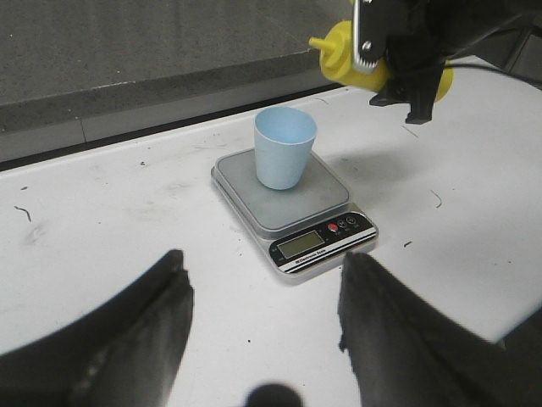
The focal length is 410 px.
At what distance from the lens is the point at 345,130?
0.702 m

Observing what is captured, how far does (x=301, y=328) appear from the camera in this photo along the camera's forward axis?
42.2cm

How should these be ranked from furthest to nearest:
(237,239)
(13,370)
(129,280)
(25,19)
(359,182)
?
(25,19), (359,182), (237,239), (129,280), (13,370)

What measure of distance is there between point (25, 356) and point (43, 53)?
63.1 cm

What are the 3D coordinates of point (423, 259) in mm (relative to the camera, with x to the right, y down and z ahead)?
(185, 91, 507)

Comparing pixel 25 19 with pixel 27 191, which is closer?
pixel 27 191

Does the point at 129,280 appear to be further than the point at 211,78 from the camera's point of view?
No

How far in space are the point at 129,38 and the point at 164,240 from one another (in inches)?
13.84

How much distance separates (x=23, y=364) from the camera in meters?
0.068

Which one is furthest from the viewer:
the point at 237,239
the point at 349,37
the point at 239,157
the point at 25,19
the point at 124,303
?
the point at 25,19

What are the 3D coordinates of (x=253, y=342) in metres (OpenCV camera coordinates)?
(-0.018, 0.154, 0.407)

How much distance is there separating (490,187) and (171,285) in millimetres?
632

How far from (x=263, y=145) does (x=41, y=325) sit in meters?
0.284

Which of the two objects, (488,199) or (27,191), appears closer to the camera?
(27,191)

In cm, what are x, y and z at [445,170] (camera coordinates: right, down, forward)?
(26.8, -2.1, 64.5)

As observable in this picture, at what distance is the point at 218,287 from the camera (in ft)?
1.471

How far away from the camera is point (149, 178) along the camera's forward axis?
565 millimetres

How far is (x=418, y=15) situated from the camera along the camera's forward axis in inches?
14.55

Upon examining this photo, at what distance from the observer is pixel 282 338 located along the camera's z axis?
412mm

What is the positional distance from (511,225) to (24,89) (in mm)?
658

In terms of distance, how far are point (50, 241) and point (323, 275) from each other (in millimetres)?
312

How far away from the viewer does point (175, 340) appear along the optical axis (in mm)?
103

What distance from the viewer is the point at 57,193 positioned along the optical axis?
0.527m
